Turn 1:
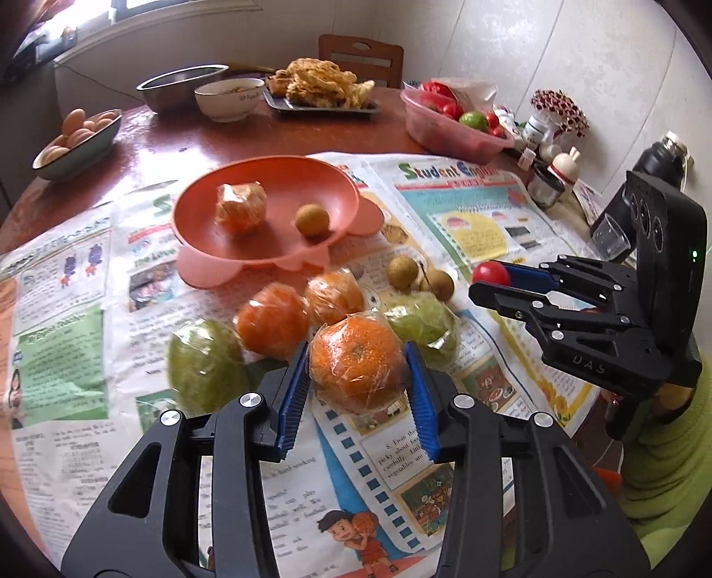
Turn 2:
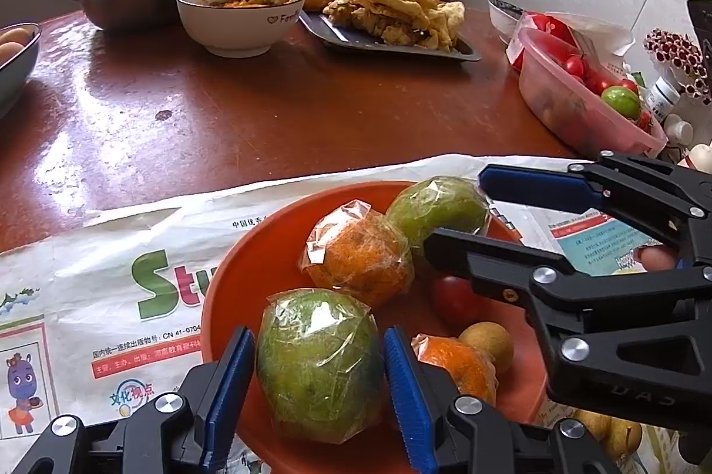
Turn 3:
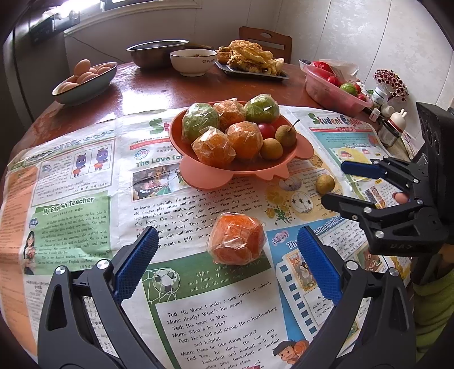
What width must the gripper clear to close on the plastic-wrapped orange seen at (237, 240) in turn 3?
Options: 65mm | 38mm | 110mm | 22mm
38mm
